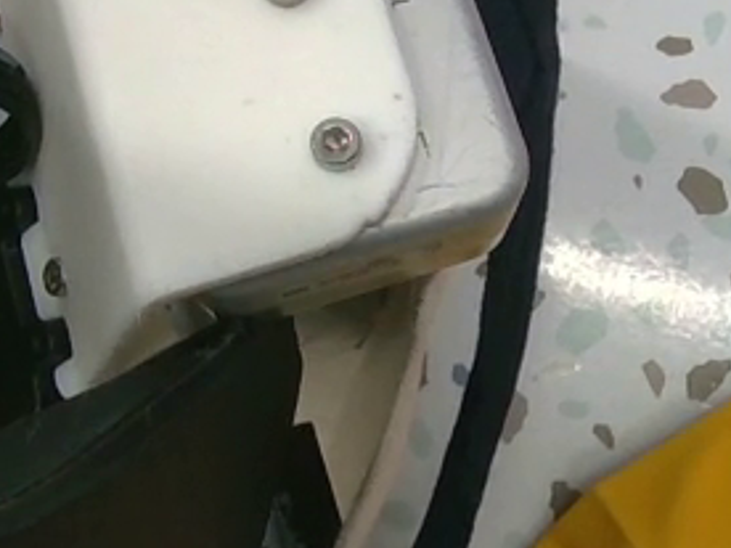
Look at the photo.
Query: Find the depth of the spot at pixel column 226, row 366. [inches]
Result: 4.9
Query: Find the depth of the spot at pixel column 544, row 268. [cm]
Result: 39.1
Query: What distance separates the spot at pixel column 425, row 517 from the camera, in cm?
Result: 38.4
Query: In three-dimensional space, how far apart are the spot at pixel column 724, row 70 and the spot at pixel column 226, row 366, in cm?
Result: 31.4
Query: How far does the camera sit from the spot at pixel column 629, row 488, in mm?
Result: 355
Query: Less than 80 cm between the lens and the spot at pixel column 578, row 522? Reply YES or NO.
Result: YES
